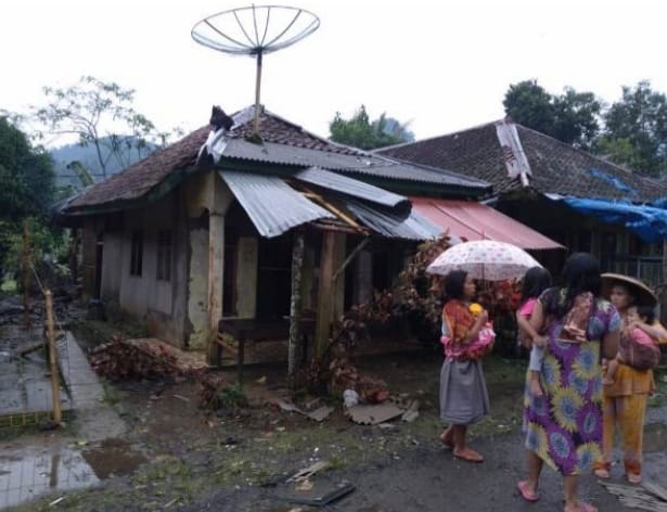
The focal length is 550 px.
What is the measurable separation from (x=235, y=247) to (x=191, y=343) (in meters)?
1.70

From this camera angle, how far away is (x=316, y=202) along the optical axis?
24.6ft

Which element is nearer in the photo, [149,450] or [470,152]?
[149,450]

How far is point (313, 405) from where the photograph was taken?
6.26 metres

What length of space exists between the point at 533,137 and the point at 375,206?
873 cm

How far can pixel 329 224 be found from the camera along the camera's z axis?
6324mm

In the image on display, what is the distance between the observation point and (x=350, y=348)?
634 cm

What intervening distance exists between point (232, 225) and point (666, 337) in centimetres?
633

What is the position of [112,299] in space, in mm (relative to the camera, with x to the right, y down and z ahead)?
(-5247, 1042, 12969)

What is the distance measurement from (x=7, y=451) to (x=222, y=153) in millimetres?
4415

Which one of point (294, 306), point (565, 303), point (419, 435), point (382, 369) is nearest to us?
point (565, 303)

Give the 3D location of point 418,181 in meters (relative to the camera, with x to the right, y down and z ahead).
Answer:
(1.48, -1.30, 9.58)

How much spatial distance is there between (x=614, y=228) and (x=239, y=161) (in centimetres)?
770

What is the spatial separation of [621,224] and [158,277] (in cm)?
834

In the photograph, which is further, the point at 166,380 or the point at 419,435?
the point at 166,380

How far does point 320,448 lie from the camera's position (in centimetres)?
502

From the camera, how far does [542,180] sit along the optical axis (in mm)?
11539

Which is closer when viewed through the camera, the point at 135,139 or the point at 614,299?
the point at 614,299

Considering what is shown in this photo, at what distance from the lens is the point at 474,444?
518cm

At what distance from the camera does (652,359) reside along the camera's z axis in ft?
13.9

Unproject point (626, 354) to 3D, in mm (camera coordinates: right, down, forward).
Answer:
(2318, 777, 4328)

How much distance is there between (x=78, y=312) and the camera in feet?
46.9

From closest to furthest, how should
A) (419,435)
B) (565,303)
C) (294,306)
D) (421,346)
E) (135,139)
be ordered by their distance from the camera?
(565,303) < (419,435) < (294,306) < (421,346) < (135,139)
